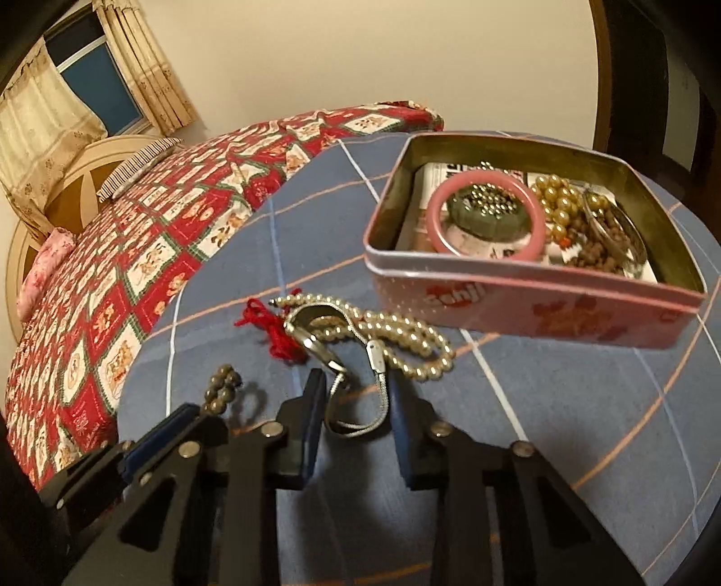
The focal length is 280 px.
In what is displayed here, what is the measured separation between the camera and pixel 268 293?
0.592 ft

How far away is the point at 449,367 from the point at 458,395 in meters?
0.014

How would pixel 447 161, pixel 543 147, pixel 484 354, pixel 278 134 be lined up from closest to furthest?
pixel 484 354 → pixel 543 147 → pixel 447 161 → pixel 278 134

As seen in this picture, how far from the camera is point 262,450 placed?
2.62 inches

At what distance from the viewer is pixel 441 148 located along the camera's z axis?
192 mm

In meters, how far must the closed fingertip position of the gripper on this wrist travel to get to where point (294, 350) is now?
0.038

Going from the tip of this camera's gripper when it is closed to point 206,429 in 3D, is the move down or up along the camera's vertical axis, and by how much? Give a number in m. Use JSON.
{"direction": "down", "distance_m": 0.018}

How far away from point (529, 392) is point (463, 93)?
4.476 ft

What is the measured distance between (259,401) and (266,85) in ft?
6.737

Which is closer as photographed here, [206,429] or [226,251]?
[206,429]

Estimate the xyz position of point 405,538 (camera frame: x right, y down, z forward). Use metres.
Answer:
(0.022, 0.094, 0.082)

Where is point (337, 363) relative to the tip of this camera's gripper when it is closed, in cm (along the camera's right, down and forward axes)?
(-0.8, -1.0, 0.1)

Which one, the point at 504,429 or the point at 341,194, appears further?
the point at 341,194

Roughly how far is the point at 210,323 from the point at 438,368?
0.148 meters

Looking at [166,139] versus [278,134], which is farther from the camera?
[166,139]

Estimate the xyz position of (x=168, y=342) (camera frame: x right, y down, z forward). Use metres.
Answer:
(-0.136, 0.026, 0.170)

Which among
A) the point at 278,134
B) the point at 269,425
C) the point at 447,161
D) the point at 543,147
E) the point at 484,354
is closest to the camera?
the point at 269,425

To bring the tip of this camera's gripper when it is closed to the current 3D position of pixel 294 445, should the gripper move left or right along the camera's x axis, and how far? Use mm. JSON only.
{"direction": "left", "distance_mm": 18}

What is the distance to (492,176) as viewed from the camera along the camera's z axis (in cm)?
15.2

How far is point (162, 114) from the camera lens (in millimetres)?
1213

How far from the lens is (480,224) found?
15.8 cm

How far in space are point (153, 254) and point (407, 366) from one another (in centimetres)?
33.2

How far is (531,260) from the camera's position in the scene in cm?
13.2

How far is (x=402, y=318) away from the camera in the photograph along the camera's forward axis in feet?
0.457

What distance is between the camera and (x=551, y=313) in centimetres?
10.1

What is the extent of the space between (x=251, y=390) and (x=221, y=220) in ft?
0.732

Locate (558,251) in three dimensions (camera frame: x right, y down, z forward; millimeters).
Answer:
(134, -37, 141)
